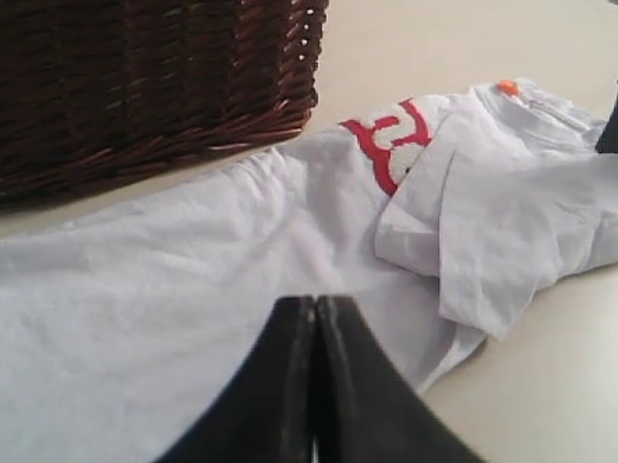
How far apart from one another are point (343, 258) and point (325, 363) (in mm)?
400

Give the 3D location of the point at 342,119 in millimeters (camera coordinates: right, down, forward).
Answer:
(31, -102, 619)

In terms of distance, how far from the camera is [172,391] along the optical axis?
408mm

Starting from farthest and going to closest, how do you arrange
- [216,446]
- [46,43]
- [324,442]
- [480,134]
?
[480,134] > [46,43] > [324,442] > [216,446]

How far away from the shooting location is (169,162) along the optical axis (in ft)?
1.789

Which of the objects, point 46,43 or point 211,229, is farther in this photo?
point 211,229

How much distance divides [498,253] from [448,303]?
0.219ft

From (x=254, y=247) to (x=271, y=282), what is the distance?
1.32 inches

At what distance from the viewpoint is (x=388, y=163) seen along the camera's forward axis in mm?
569

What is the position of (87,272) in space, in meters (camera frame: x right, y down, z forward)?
(-0.145, 0.026, 0.455)

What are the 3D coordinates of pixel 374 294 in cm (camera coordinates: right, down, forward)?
(4.5, 4.3, 47.6)

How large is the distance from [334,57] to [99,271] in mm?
348

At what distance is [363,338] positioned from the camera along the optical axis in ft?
0.335

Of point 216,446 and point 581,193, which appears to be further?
point 581,193

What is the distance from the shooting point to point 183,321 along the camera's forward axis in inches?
17.35

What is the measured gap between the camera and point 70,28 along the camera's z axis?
1.349 feet

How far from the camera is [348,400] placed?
8.5cm

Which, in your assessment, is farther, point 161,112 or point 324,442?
point 161,112

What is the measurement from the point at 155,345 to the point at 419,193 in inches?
9.49

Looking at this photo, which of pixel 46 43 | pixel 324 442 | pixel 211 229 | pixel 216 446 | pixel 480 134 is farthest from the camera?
pixel 480 134

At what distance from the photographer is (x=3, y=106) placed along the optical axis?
430 mm

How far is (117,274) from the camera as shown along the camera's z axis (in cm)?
45.9

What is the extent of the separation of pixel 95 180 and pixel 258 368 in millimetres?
451
